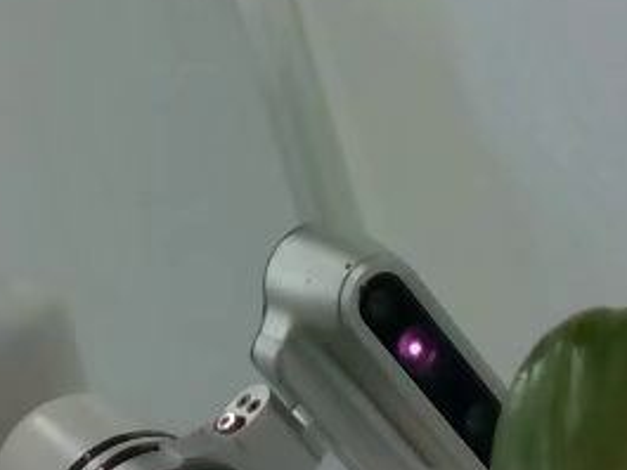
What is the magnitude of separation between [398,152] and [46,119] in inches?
17.02

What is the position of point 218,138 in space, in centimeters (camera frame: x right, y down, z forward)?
(-9.0, -9.2, 135.4)

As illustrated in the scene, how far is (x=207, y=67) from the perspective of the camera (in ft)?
4.542

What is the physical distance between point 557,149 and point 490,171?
99mm

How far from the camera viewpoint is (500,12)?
88.9cm

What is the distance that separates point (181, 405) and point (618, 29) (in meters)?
0.639

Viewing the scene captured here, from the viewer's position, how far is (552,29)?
2.716 ft

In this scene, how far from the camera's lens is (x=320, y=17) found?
1.232 metres

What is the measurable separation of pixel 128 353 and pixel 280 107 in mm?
287

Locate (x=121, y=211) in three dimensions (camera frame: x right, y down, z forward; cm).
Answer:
(-18.0, -2.2, 134.2)

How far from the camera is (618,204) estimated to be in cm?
79.2

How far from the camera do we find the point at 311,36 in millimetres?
1262

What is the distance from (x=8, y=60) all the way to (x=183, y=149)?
0.209 m

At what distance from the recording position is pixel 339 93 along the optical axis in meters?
1.217

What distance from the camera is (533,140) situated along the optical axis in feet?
2.873

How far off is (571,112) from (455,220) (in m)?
0.207

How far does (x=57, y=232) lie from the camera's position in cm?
134.1

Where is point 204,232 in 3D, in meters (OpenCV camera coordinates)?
(-0.101, -0.002, 1.323)
